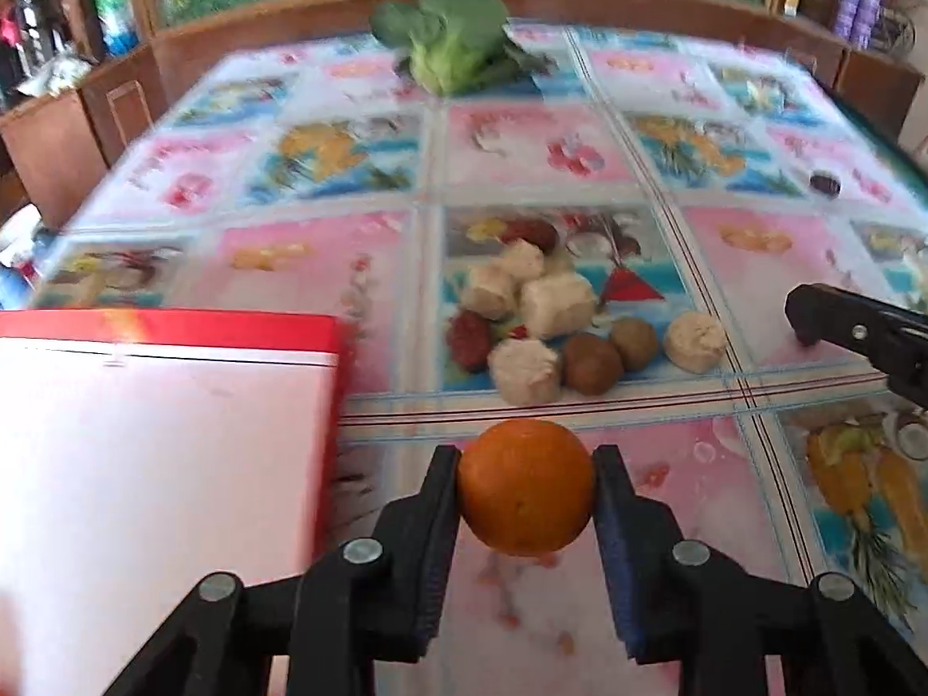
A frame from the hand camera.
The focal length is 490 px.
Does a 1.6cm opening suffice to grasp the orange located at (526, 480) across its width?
no
